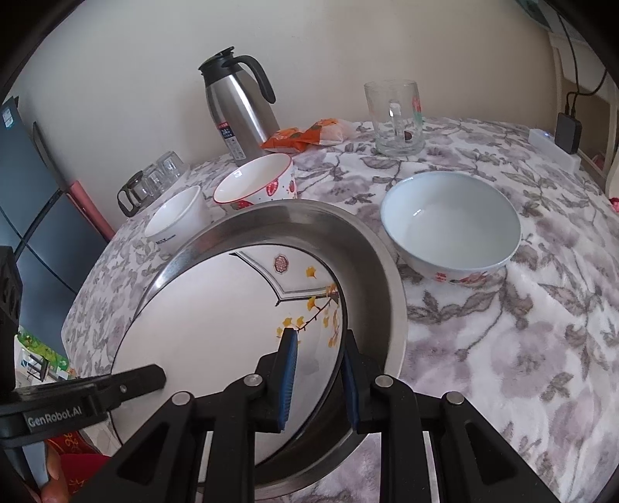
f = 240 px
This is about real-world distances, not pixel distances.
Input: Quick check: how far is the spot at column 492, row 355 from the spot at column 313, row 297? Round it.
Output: ~14 centimetres.
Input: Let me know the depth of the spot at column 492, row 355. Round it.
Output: ~13 centimetres.
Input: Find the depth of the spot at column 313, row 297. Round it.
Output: ~15 centimetres.
